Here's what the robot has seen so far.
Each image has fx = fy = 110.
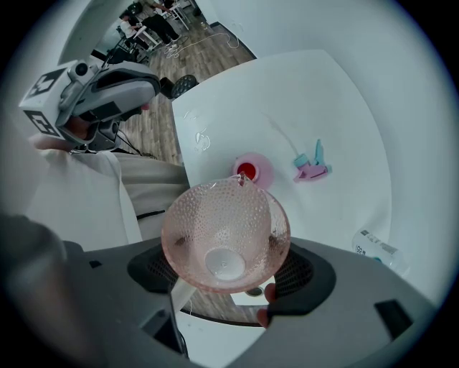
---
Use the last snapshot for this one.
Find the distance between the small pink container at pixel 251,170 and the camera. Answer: Close to 4.5in.
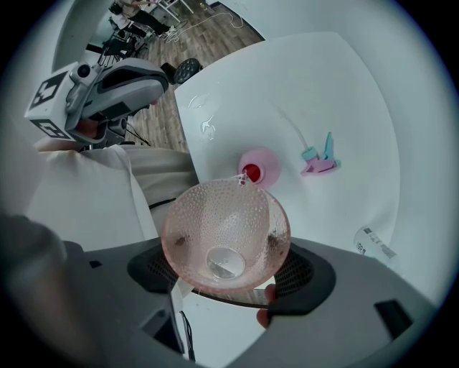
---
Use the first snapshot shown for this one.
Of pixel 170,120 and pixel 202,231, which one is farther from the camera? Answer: Pixel 170,120 is farther.
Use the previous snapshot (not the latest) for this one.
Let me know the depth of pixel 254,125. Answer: About 9.9in from the camera.
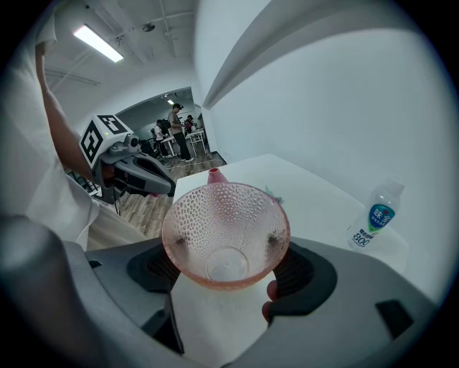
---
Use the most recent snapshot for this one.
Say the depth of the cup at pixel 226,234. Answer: Maybe 3.9in.
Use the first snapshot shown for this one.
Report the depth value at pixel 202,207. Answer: 3.1in, roughly.
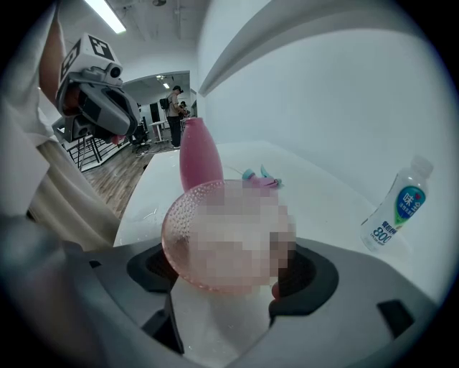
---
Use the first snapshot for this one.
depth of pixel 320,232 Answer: Pixel 320,232 sits about 8.3in away.
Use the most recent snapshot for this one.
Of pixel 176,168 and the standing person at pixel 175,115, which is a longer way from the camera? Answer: The more distant is the standing person at pixel 175,115.
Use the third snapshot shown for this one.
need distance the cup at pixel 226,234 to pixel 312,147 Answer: I get 21.4in.
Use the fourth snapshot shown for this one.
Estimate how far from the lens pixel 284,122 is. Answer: It's roughly 19.4in from the lens.
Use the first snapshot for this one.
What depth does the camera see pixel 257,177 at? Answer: Roughly 4.5in from the viewpoint.
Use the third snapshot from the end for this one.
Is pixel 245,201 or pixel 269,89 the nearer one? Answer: Pixel 245,201.
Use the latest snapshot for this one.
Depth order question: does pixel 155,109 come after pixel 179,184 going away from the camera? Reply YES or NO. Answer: YES
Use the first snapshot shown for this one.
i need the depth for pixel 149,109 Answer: Estimated at 56.5in.
